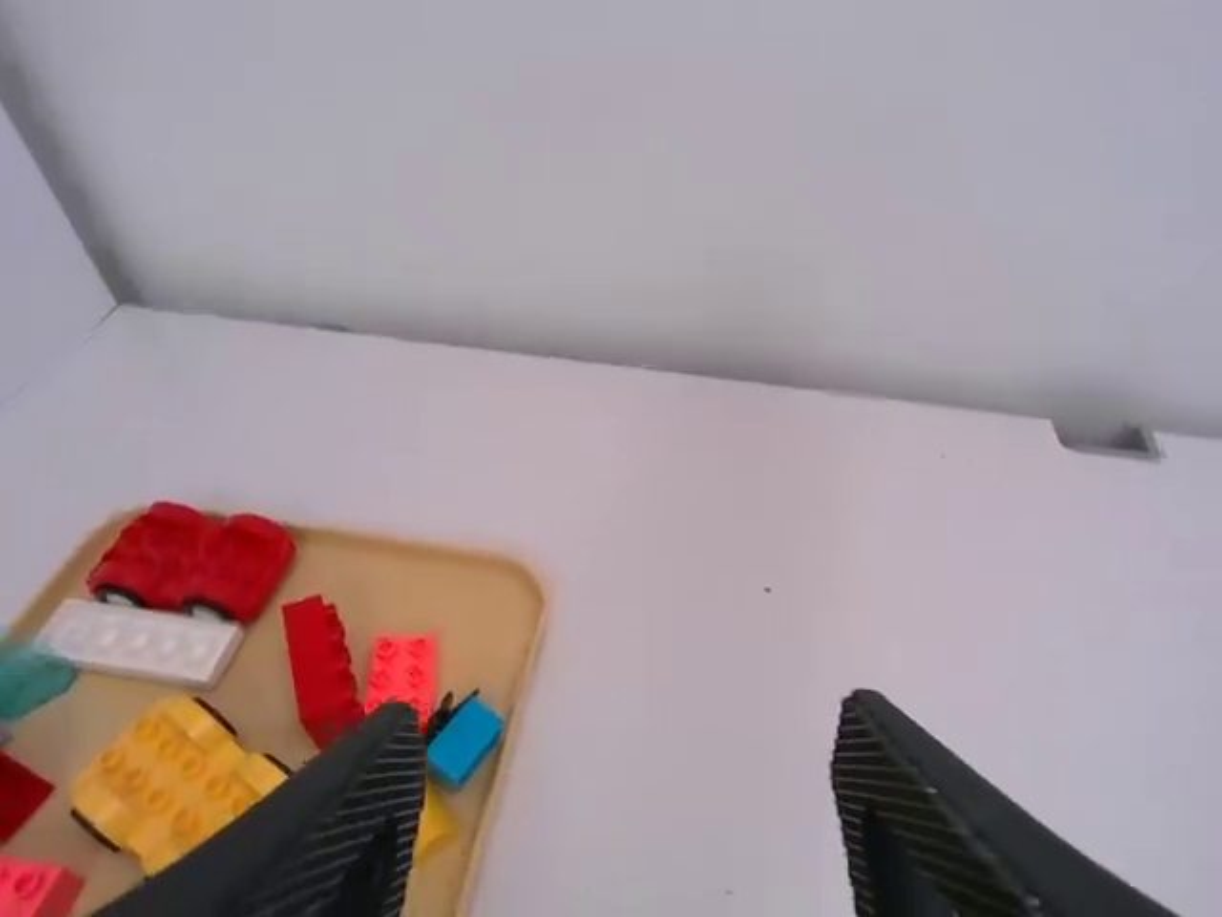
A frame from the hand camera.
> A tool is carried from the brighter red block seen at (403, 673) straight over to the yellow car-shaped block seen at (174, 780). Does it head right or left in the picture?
Left
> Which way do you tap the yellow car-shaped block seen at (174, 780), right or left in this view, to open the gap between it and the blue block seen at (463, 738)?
Left
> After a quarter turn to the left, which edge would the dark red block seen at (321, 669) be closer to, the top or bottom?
Bottom
